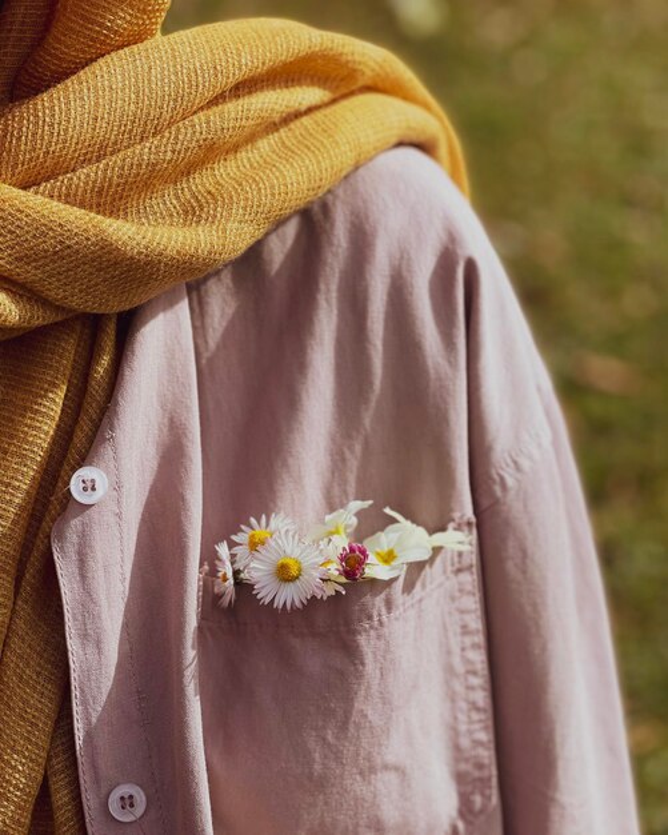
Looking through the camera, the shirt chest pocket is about 68.9 cm away.
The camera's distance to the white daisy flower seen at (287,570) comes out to 67.6 cm.
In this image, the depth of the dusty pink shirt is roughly 69.4 cm.
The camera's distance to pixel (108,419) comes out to 66.2 cm.
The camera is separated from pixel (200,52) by 66.3 cm.
